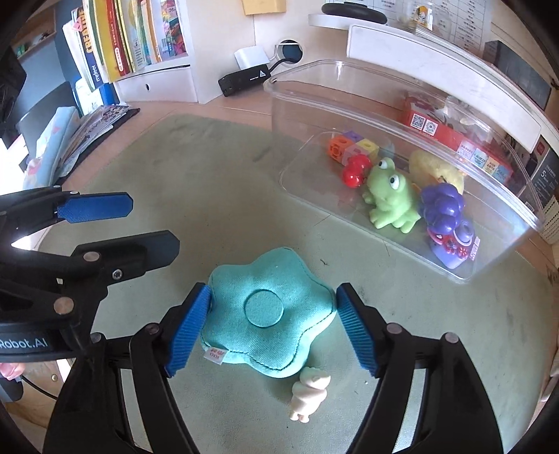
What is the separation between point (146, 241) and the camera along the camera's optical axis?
87mm

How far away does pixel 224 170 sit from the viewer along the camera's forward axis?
8.43 inches

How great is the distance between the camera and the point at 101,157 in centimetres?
26.8

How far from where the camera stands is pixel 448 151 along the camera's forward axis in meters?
0.07

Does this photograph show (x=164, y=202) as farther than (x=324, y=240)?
Yes

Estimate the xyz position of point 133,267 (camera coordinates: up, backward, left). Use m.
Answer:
(-0.017, -0.077, 0.060)

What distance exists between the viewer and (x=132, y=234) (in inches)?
6.80

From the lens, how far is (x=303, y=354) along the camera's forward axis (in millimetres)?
98

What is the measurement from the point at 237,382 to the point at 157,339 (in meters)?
0.07

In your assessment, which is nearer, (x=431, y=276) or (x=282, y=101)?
(x=282, y=101)

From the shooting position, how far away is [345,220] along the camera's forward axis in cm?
17.2

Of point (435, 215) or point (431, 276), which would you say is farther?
point (431, 276)

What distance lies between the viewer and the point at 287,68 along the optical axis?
14.54 inches

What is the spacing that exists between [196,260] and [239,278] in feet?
0.20

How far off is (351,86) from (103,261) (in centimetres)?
43.9

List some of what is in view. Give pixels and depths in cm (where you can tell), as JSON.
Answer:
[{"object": "green mat", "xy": [196, 196], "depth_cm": 19.5}, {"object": "green frog", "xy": [390, 199], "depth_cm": 14.2}, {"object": "clear container", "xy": [314, 87]}, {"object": "teal flower-shaped cushion", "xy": [269, 311], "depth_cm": 10.4}, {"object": "purple toy", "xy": [445, 217], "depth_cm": 11.1}]

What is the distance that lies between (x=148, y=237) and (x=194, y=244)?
0.256 feet

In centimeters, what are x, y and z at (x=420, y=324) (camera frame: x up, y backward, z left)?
(-7.2, -11.8, -10.8)
